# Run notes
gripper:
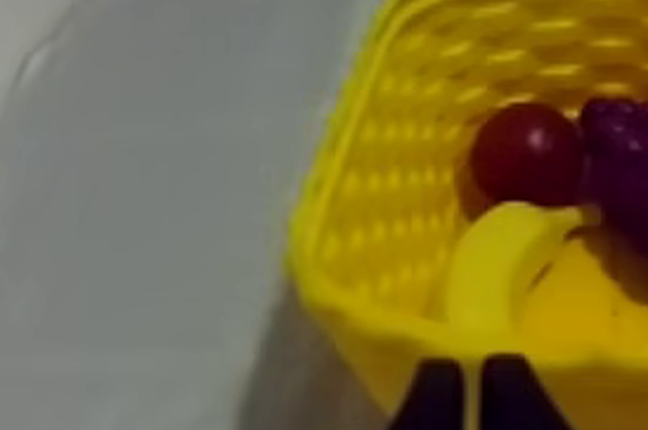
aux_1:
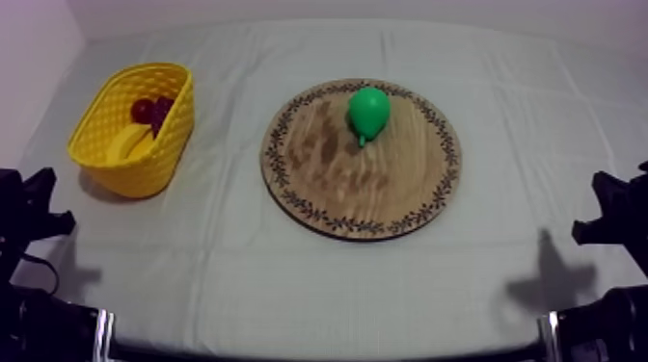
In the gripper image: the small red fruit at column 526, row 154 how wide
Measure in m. 0.049
